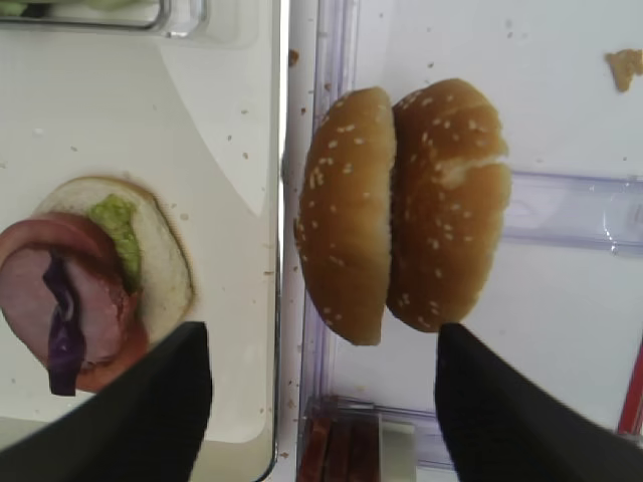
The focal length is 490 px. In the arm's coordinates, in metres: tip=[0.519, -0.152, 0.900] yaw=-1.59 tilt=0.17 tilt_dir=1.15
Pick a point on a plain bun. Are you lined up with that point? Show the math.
Plain bun: at (343, 230)
Where the gripper would land: (340, 297)
Offset right in the picture ≈ 0.001 m
Offset up in the picture ≈ 0.022 m
Picture right, in the arm's axes = (cos(yaw), sin(yaw)) = (cos(-1.59), sin(-1.59)) = (-0.019, -1.000)
Picture up, in the arm's axes = (-sin(yaw), cos(yaw)) = (1.000, -0.019)
Move = offset right × picture right + offset up × picture up = 0.001 × (-0.019, -1.000) + 0.022 × (1.000, -0.019) = (0.022, -0.001) m
Goal = tip + move = (0.519, -0.152) + (0.022, -0.001) = (0.541, -0.153) m
Distance to move = √(0.022² + (-0.001)²) = 0.022 m
Lined up (within 0.02 m)? 0.022 ≥ 0.02, so no
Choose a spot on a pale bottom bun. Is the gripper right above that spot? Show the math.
Pale bottom bun: at (166, 283)
Where the gripper would land: (340, 297)
Offset right in the picture ≈ -0.094 m
Offset up in the picture ≈ -0.035 m (measured parallel to the ground, though from here the point appears above the landing spot)
Picture right, in the arm's axes = (cos(yaw), sin(yaw)) = (cos(-1.59), sin(-1.59)) = (-0.019, -1.000)
Picture up, in the arm's axes = (-sin(yaw), cos(yaw)) = (1.000, -0.019)
Move = offset right × picture right + offset up × picture up = -0.094 × (-0.019, -1.000) + (-0.035) × (1.000, -0.019) = (-0.033, 0.095) m
Goal = tip + move = (0.519, -0.152) + (-0.033, 0.095) = (0.486, -0.057) m
Distance to move = √((-0.033)² + 0.095²) = 0.101 m
Lined up (within 0.02 m)? 0.101 ≥ 0.02, so no
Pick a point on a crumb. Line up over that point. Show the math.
Crumb: at (293, 55)
Where the gripper would land: (340, 297)
Offset right in the picture ≈ -0.033 m
Offset up in the picture ≈ 0.072 m
Picture right, in the arm's axes = (cos(yaw), sin(yaw)) = (cos(-1.59), sin(-1.59)) = (-0.019, -1.000)
Picture up, in the arm's axes = (-sin(yaw), cos(yaw)) = (1.000, -0.019)
Move = offset right × picture right + offset up × picture up = -0.033 × (-0.019, -1.000) + 0.072 × (1.000, -0.019) = (0.073, 0.032) m
Goal = tip + move = (0.519, -0.152) + (0.073, 0.032) = (0.592, -0.120) m
Distance to move = √(0.073² + 0.032²) = 0.080 m
Lined up to begin with (within 0.02 m)? 0.080 ≥ 0.02, so no
